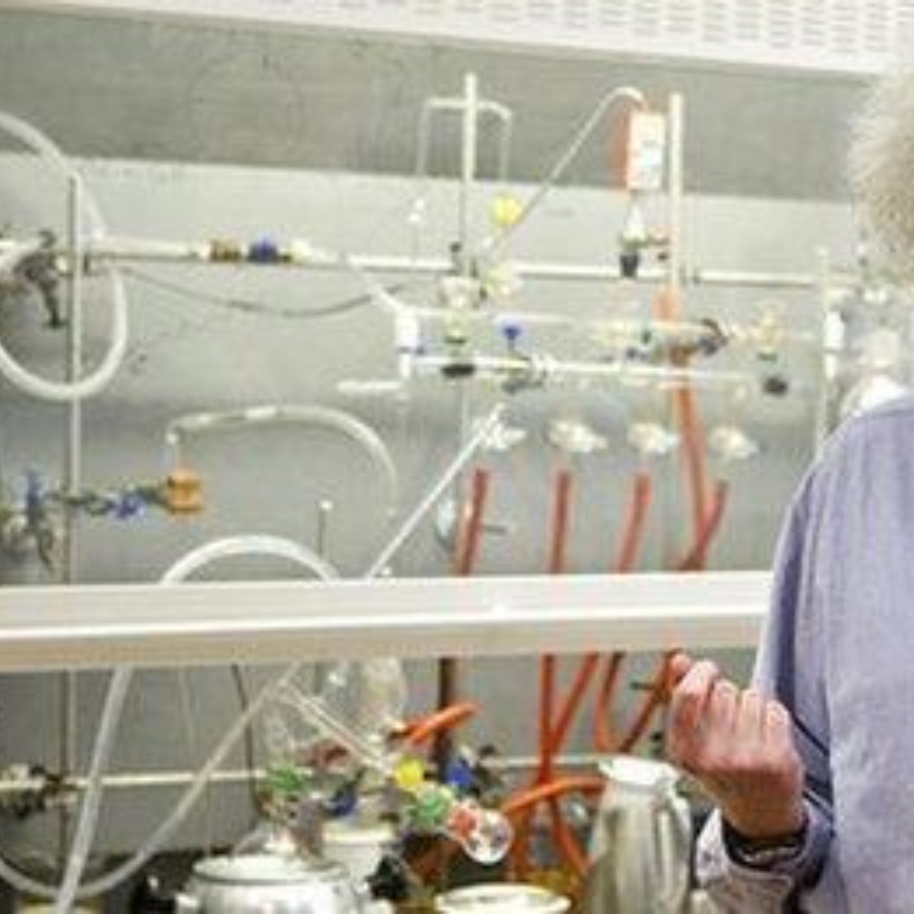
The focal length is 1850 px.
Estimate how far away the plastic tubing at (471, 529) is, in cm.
371.1
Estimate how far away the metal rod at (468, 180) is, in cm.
344.3
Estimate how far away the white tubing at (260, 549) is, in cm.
311.3
